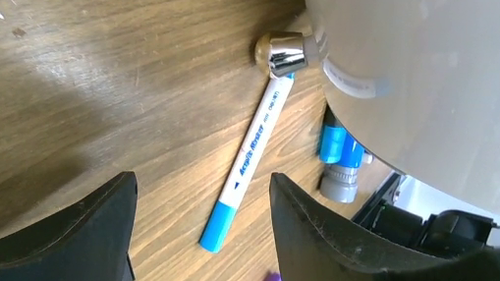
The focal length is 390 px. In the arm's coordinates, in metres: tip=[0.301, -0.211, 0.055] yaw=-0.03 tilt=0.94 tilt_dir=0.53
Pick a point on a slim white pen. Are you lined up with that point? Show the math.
Slim white pen: pixel (278, 88)
Spot straight below the gripper: (136, 149)
Offset right in the image ≈ 0.102 m
Offset up in the image ≈ 0.005 m
Image right, in the arm's axes = (cos(yaw), sin(yaw)) = (cos(-0.03), sin(-0.03)) = (1.000, -0.030)
Image up, in the arm's axes = (-sin(yaw), cos(yaw)) = (0.030, 1.000)
Move = offset right × image right + offset up × image up = 0.102 × (1.000, -0.030) + 0.005 × (0.030, 1.000) = (0.102, 0.002) m
Goal = tip + move = (0.301, -0.211) + (0.102, 0.002) = (0.403, -0.209) m
Length of the move = √(0.102² + 0.002²) = 0.102 m
Lined up (within 0.02 m)? 0.102 ≥ 0.02, so no
